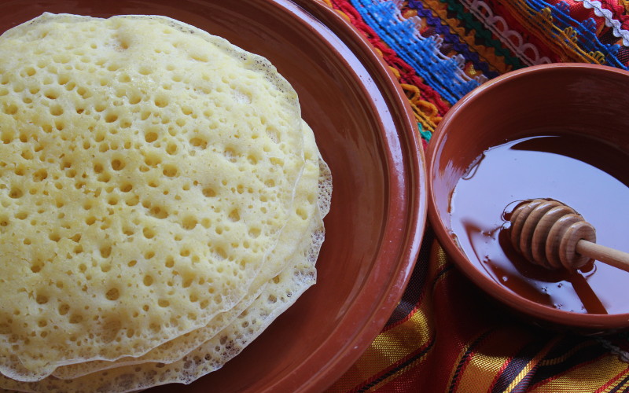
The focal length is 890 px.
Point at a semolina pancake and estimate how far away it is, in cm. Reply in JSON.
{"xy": [283, 251], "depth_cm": 40.9}
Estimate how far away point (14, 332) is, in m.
0.376
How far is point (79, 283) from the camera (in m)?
0.376
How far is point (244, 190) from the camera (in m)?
0.403
